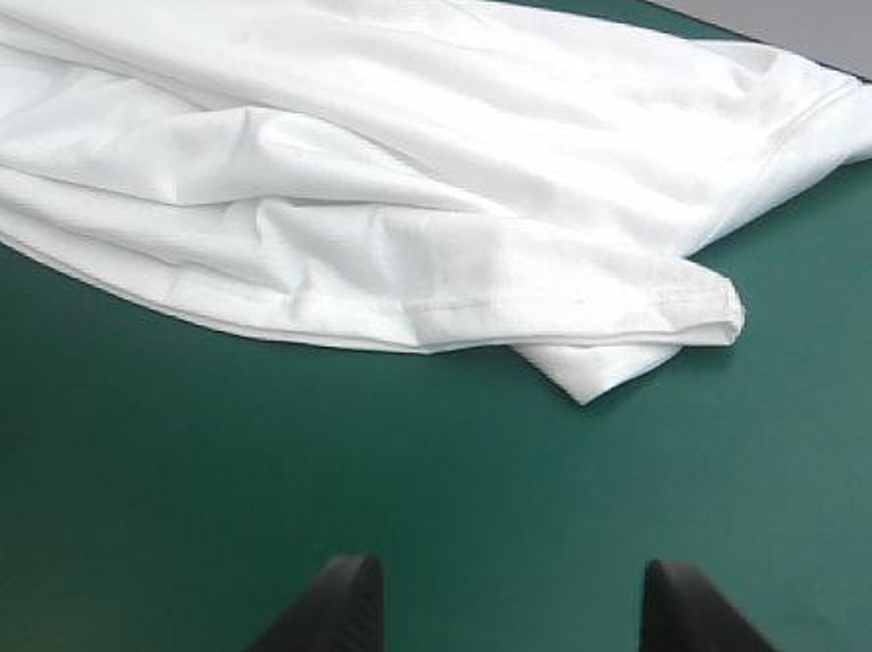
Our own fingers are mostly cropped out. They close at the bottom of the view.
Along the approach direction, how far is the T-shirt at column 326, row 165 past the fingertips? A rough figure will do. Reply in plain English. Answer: Close to 12 inches.
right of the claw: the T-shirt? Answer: no
